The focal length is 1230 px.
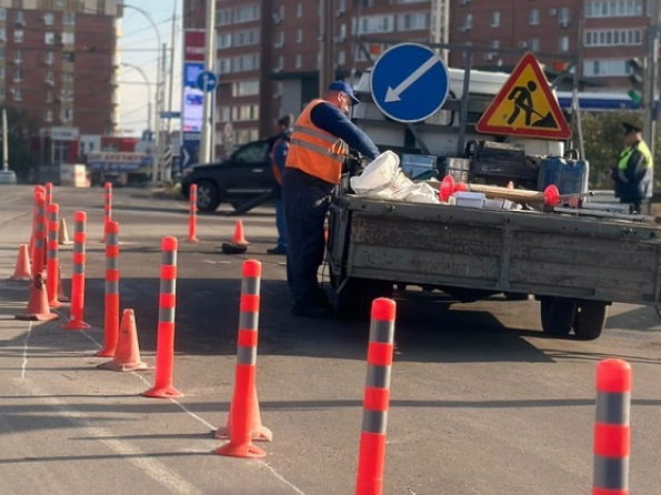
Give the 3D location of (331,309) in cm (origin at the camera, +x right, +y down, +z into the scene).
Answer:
(1, 55, 1107)

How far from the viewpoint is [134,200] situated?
129 ft

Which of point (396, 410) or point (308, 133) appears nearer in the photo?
point (396, 410)

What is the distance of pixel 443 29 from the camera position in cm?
2897

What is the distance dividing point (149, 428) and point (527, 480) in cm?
206

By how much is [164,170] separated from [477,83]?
156 feet

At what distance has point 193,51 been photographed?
144 ft

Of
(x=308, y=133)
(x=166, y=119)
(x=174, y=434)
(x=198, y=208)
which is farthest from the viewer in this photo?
(x=166, y=119)

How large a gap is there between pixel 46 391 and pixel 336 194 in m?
3.60

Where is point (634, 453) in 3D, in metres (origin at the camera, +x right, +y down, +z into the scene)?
(1.71, 1.16, 6.94)

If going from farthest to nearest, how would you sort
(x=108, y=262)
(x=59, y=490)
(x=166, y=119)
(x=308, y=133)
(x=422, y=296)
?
(x=166, y=119) → (x=422, y=296) → (x=308, y=133) → (x=108, y=262) → (x=59, y=490)

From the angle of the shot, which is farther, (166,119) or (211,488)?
(166,119)

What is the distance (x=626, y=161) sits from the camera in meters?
14.5

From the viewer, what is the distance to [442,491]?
234 inches

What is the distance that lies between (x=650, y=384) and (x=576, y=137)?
4.28m

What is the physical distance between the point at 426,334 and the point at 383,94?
2492 millimetres

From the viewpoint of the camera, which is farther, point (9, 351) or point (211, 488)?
point (9, 351)

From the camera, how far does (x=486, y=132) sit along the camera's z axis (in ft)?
39.5

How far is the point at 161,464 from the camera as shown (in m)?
6.04

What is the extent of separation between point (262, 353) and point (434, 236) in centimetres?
158

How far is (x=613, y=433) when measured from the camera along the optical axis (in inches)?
143

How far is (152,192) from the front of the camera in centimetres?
4800

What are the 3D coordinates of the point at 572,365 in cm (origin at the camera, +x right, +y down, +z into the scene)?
(189, 92, 959)
